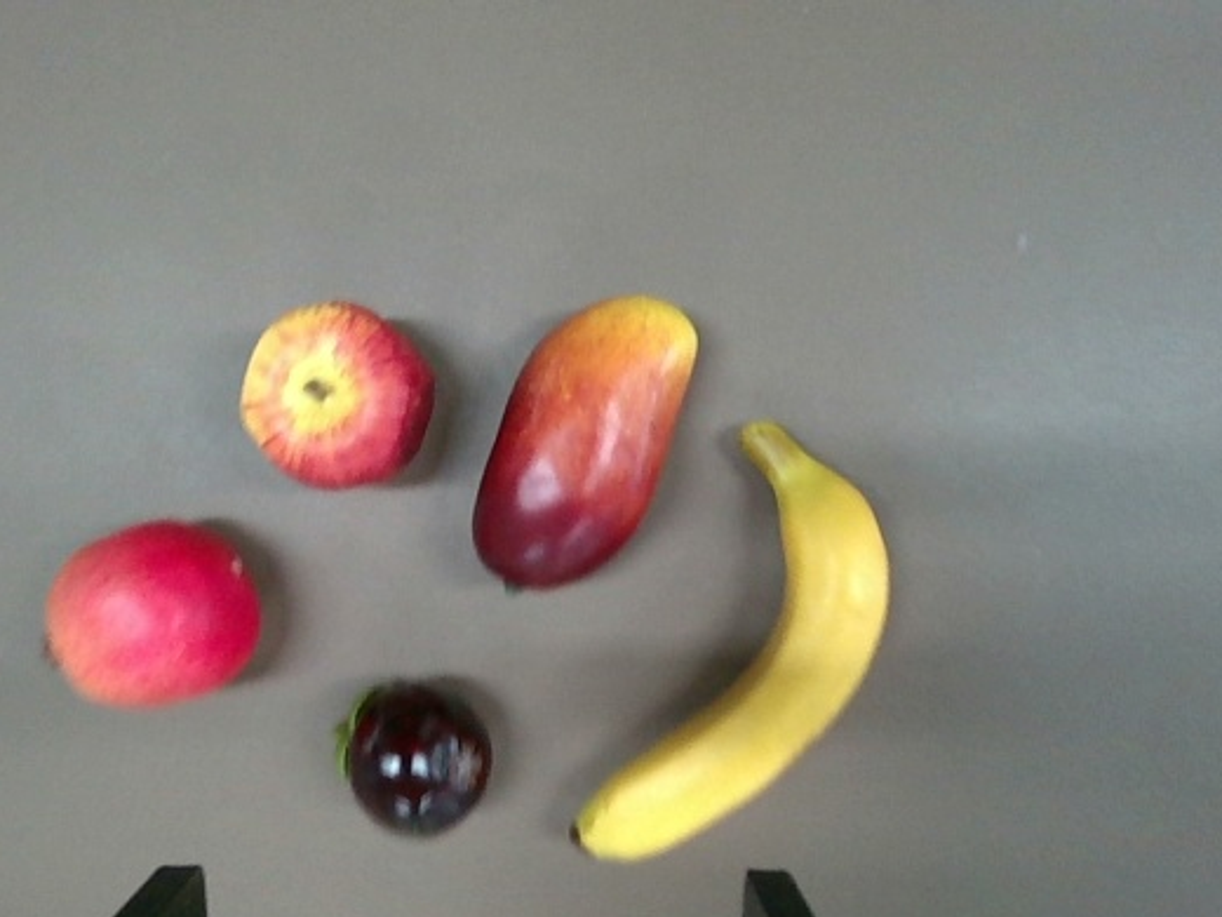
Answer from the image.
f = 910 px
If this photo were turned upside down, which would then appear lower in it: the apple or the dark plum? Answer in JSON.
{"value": "the apple"}
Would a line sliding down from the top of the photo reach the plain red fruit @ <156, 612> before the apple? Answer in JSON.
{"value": "no"}
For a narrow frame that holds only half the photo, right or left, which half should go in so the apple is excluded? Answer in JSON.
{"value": "right"}
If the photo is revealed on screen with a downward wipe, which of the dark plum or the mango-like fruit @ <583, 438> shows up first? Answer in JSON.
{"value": "the mango-like fruit"}
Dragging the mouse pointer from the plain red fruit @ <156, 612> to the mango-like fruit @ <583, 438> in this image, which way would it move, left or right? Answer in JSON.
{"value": "right"}
